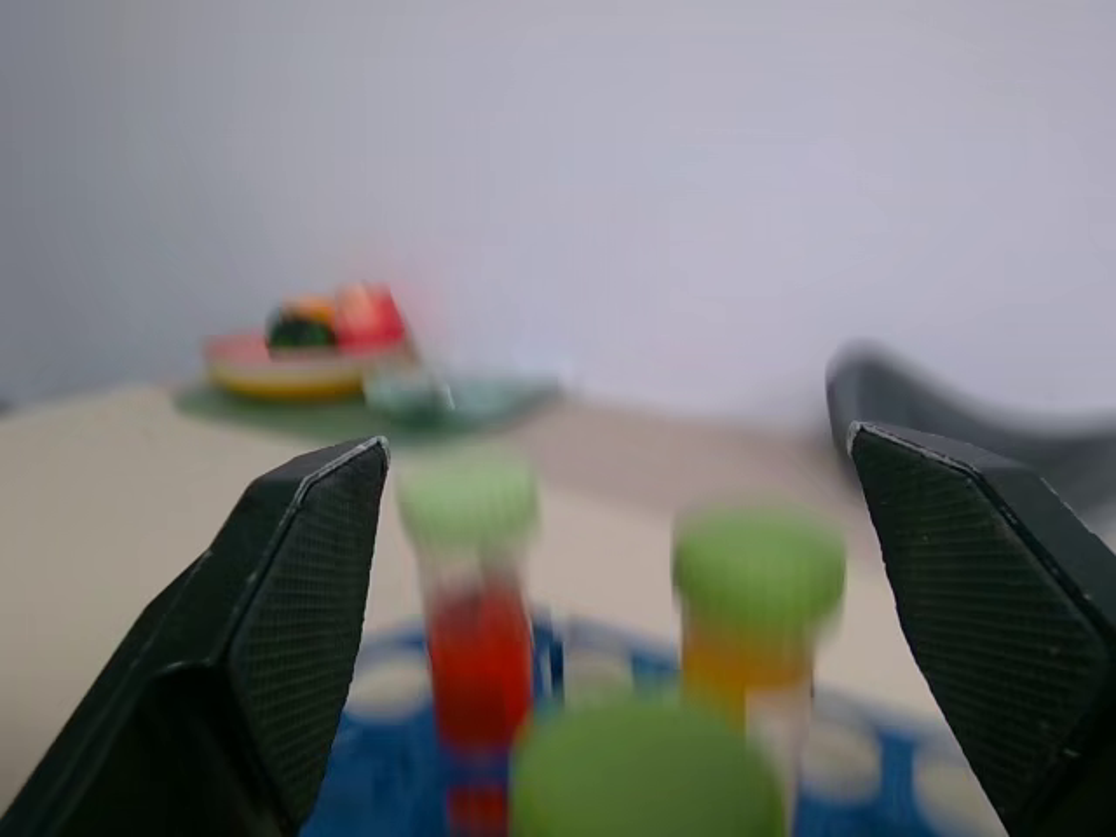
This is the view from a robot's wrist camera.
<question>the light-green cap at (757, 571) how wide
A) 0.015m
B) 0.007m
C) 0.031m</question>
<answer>C)</answer>
